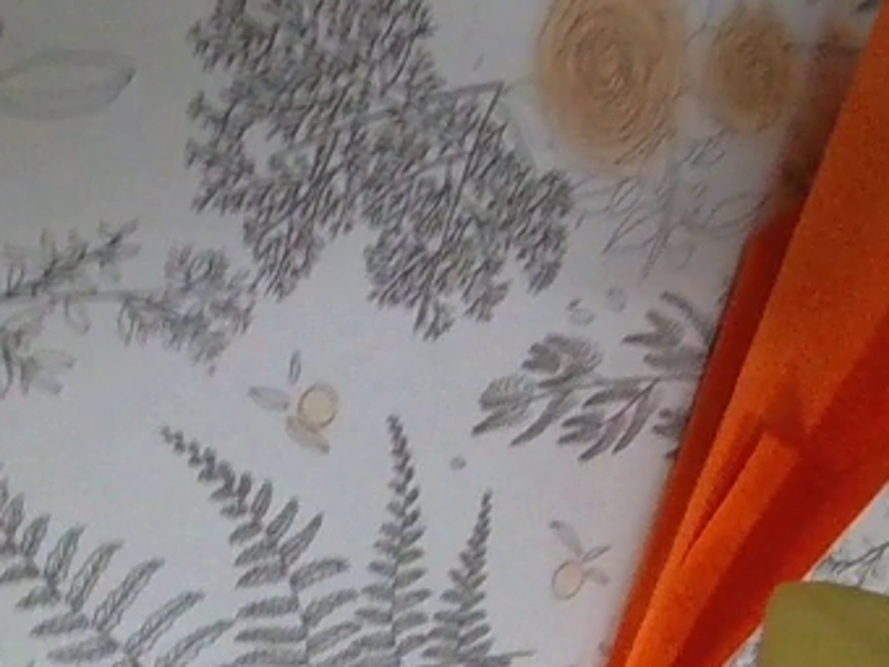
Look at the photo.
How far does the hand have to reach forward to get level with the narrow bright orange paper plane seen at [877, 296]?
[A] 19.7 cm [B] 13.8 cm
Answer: [B] 13.8 cm
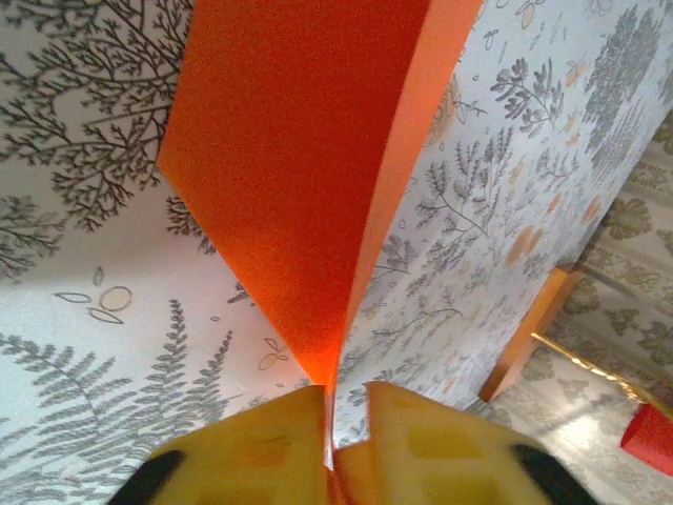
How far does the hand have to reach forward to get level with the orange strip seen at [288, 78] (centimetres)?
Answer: 0.8 cm
